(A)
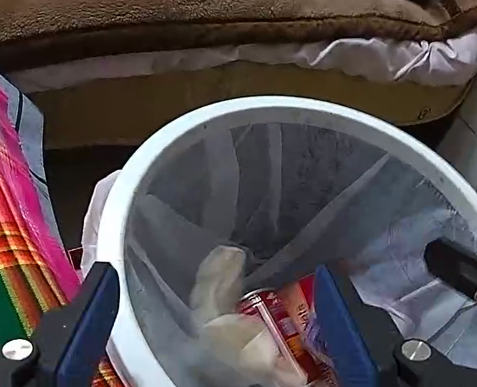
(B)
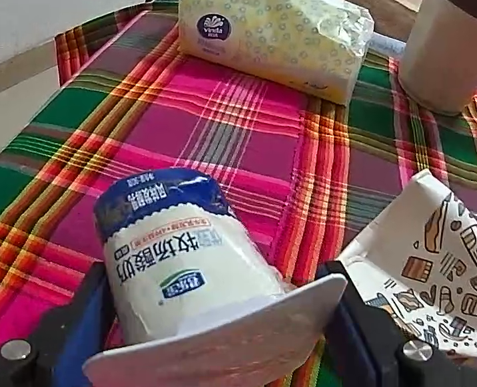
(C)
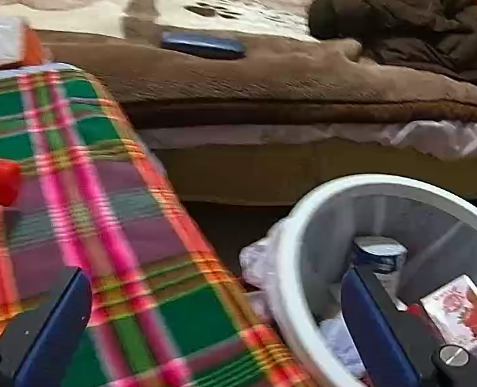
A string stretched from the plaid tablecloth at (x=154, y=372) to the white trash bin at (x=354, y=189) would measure 22.5 cm.
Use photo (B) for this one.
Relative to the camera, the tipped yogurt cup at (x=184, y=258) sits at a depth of 9.6 cm.
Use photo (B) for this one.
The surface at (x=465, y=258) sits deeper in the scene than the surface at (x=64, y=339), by 8.0 cm.
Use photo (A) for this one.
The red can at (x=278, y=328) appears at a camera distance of 29.0 cm.
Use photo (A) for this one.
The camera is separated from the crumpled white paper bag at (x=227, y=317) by 28.2 cm.
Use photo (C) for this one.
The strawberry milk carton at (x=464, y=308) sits 30.9 cm from the camera.
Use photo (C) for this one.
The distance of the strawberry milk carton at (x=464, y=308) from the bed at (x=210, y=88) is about 43.1 cm.
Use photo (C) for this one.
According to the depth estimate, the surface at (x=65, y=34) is 62.7 cm from the camera.
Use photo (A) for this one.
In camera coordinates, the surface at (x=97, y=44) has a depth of 45.3 cm.
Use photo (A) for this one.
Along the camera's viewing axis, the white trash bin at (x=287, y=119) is 27.5 cm out.
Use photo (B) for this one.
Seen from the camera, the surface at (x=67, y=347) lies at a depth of 7.5 cm.
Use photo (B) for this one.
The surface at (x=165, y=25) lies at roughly 33.2 cm from the camera.
